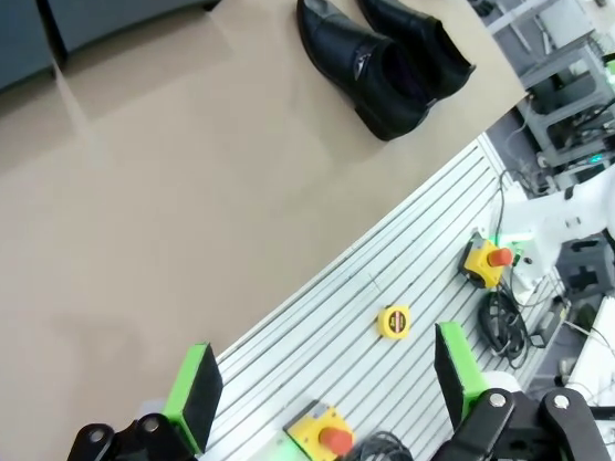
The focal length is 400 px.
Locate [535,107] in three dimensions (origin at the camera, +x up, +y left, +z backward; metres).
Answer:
(0.844, -1.561, -2.363)

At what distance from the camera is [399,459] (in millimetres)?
623

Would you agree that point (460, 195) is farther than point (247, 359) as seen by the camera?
Yes

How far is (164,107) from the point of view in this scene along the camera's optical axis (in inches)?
17.78

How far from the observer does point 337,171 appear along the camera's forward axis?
54.6cm

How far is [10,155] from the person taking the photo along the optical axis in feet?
1.172

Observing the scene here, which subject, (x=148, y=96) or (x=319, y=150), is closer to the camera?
(x=148, y=96)

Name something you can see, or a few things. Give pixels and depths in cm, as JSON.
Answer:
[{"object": "shoes", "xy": [363, 62], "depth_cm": 51.6}]

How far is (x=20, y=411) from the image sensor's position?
312 mm

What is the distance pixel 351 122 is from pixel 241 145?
178mm

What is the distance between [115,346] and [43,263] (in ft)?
0.382

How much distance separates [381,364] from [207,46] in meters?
0.582

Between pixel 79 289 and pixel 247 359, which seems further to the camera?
pixel 247 359

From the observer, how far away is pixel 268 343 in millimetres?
599

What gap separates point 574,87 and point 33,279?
2959 millimetres

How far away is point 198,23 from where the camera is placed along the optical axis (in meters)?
0.493

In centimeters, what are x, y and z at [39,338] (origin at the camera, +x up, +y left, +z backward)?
(-11.2, 27.8, -34.1)

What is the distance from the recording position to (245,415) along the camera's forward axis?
556 mm
